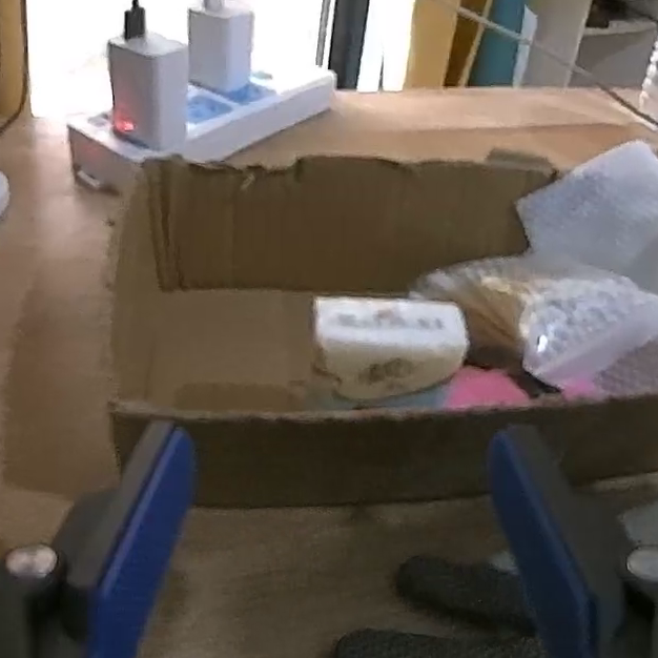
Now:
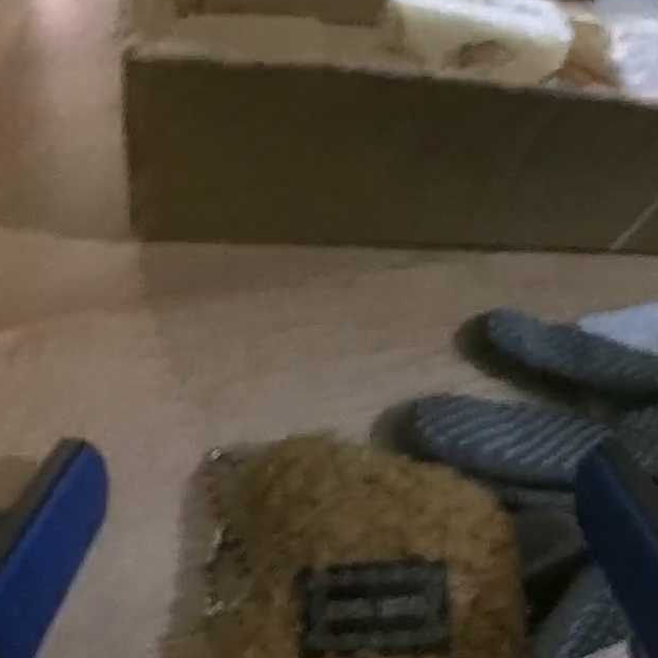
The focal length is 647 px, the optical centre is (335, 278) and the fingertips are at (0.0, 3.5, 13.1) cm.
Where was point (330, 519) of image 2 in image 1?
out of view
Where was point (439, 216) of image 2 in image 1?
[368, 487]
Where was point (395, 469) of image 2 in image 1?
out of view
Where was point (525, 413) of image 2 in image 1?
[433, 642]
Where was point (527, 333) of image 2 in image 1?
[440, 576]
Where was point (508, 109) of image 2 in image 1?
[402, 428]
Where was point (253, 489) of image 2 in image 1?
out of view
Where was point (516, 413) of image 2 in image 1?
[426, 642]
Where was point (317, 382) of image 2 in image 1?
[276, 618]
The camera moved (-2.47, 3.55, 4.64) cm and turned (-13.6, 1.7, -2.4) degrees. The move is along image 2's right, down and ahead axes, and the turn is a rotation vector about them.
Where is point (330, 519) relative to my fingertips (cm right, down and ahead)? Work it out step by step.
In image 1: out of view, so can't triangulate
Depth by eye ≈ 10.5 cm
Right of the camera ≈ -0.1 cm
Down from the camera ≈ 4.1 cm
Offset = (right, down, depth) - fingertips = (-0.1, 4.1, 10.5) - (0.0, 3.5, 13.1) = (-0.1, 0.6, -2.6) cm
Between the fingers? maybe
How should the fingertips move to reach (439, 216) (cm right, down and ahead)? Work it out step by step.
In image 1: (368, 487)
Lens distortion: too large to triangulate
Depth by eye ≈ 16.9 cm
Right of the camera = (x - centre x) · depth / focal length = (439 - 335) · 16.9 / 647 = 2.7 cm
Down from the camera = (y - centre y) · depth / focal length = (216 - 278) · 16.9 / 647 = -1.6 cm
Offset = (right, down, depth) - fingertips = (2.7, -1.6, 16.9) - (0.0, 3.5, 13.1) = (2.7, -5.1, 3.8) cm
Between the fingers? no
